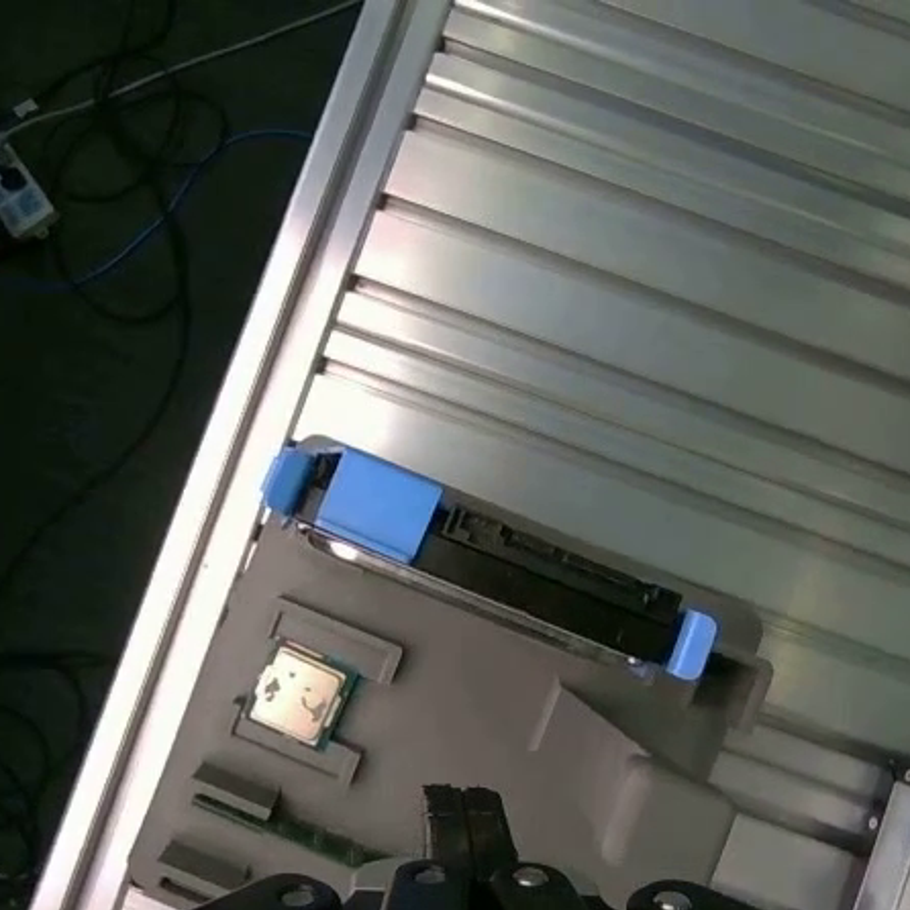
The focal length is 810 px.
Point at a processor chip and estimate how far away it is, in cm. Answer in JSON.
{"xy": [298, 702], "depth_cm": 33.2}
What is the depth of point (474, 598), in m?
0.214
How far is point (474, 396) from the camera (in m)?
0.360
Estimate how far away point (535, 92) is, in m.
0.366
